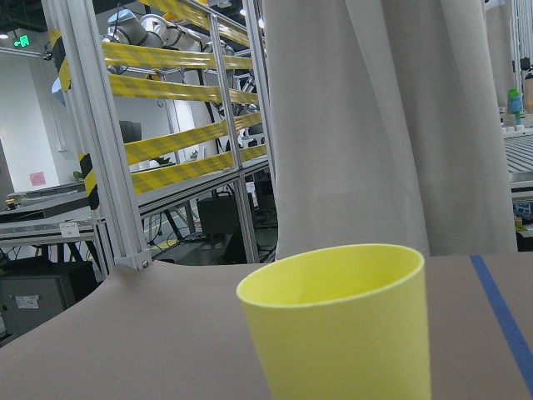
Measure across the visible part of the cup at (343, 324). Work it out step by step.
Real span ≈ 7.1 cm
Opposite edges: (249, 329), (426, 320)
Span in the image = sqrt((426 - 249)^2 + (329 - 320)^2) = 177 px
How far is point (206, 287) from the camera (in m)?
0.418
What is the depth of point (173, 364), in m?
0.288
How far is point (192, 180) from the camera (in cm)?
189.4
